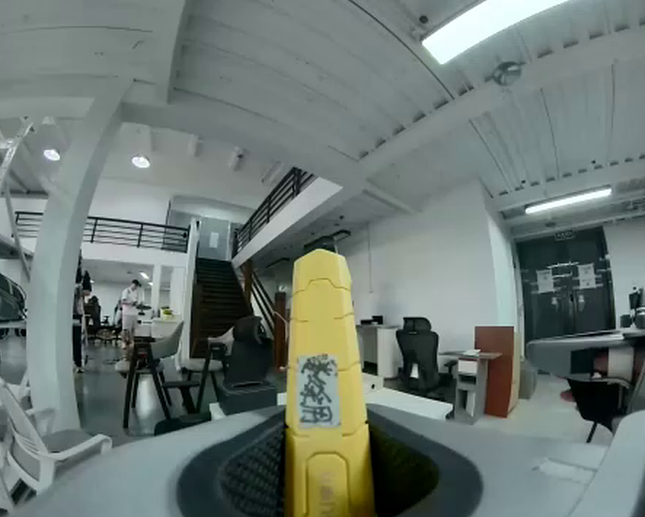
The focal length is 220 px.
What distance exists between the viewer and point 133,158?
454.0 centimetres

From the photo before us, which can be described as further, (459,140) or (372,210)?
(372,210)

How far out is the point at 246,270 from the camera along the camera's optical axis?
507.9 cm

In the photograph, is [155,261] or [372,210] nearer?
[372,210]

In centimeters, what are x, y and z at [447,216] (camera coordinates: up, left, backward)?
(61.5, -169.0, -278.2)

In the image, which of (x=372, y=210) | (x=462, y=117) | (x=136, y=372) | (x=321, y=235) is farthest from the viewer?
(x=321, y=235)

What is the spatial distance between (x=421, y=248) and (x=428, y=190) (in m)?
0.829

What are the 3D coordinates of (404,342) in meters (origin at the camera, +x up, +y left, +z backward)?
(-0.924, -0.920, -2.235)

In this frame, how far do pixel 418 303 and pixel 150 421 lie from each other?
10.769 feet

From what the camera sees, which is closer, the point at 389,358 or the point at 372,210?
the point at 389,358

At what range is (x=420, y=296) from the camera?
113.99 inches

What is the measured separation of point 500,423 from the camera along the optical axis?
1480 mm

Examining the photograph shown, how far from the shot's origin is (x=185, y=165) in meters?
5.421

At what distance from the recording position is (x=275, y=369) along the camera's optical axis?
3.160 metres

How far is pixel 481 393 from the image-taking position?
1.727m

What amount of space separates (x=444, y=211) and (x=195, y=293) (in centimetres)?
374.6

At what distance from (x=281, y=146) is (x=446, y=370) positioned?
2.875 m

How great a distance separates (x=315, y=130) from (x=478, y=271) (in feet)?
7.799

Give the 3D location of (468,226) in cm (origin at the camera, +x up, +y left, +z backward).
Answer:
(45.7, -184.0, -252.7)

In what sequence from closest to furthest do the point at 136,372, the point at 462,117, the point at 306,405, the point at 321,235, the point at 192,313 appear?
the point at 306,405 → the point at 136,372 → the point at 462,117 → the point at 192,313 → the point at 321,235

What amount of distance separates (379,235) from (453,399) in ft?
8.907

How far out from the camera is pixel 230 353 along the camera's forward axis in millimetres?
1482

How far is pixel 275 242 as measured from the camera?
4294 mm
